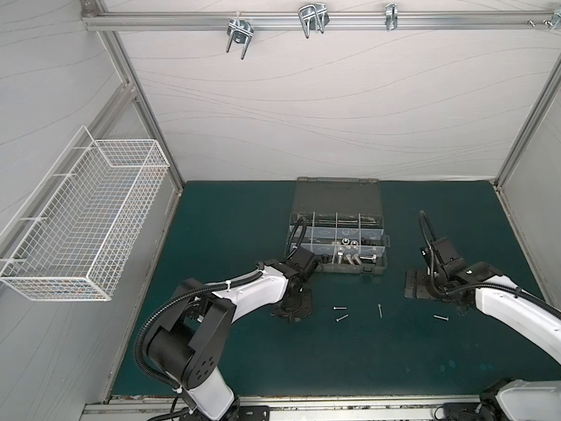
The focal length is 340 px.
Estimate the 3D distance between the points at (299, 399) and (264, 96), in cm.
82.5
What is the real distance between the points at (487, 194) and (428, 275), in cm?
60.4
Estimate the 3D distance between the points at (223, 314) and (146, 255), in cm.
74.6
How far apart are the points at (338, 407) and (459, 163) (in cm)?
89.5
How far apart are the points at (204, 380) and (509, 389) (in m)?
0.554
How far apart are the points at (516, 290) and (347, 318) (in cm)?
47.3
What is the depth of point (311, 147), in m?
1.132
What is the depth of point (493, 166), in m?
1.238
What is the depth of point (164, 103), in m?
1.020
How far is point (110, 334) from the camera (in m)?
0.866
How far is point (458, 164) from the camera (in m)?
1.238
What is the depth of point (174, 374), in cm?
46.0
